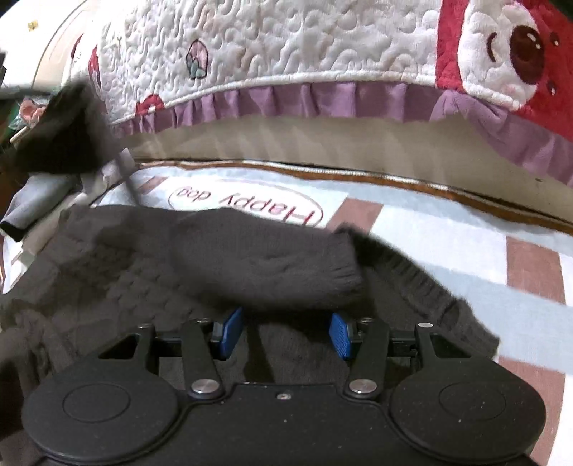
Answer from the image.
The camera depth at the bed sheet located at (x=448, y=237) is 8.4 inches.
From the lens, the point at (x=508, y=215) is about 8.2 inches away.
The distance separating the bed sheet located at (x=448, y=237) and the point at (x=190, y=297) is roughly 8.9 inches.
The camera depth at the point at (x=316, y=21) is 8.2 inches.
Of the two, the point at (x=195, y=329) and the point at (x=452, y=402), the one nearest the camera is the point at (x=452, y=402).
Of the pair the point at (x=190, y=297) and the point at (x=144, y=82), the one farther out is the point at (x=144, y=82).
Along the camera's viewing axis, the point at (x=279, y=150) is 14.9 inches out.
